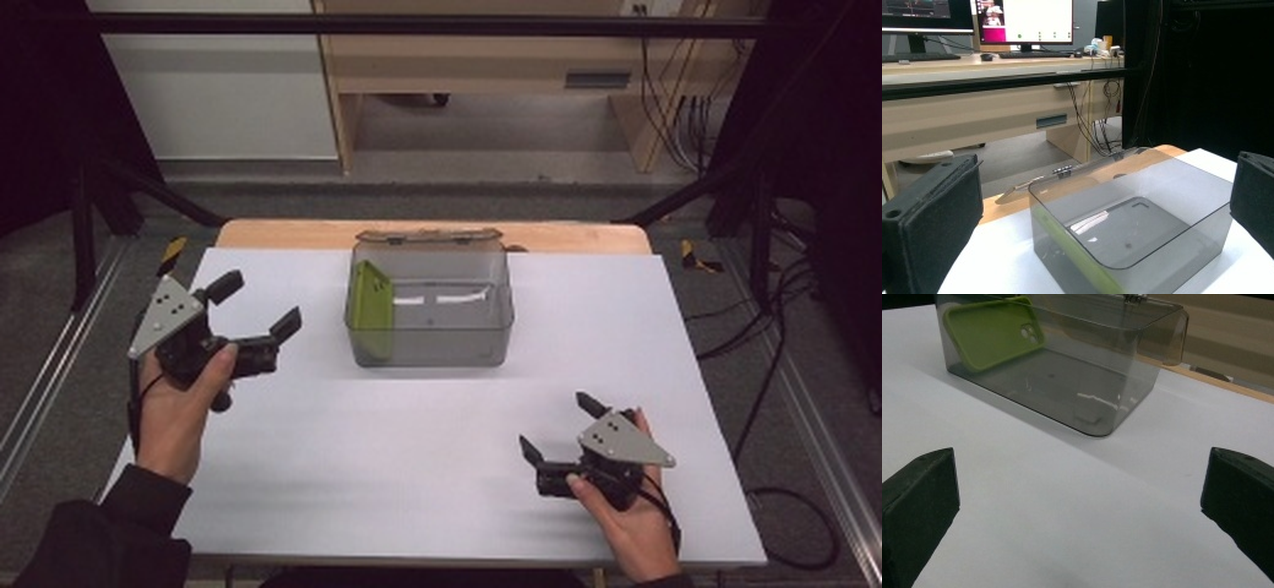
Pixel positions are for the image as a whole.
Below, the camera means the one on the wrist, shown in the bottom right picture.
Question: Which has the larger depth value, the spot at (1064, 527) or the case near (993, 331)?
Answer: The case near (993, 331) is farther.

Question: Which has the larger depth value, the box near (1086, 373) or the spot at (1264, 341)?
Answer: The spot at (1264, 341) is farther.

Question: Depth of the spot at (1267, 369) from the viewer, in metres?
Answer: Estimated at 1.240 m.

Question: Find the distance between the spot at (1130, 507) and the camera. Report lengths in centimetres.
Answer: It's 19.0 cm away.

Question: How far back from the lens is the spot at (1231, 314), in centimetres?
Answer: Depth: 119.7 cm.

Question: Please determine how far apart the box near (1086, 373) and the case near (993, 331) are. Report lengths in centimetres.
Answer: Around 10.2 cm, point to point.

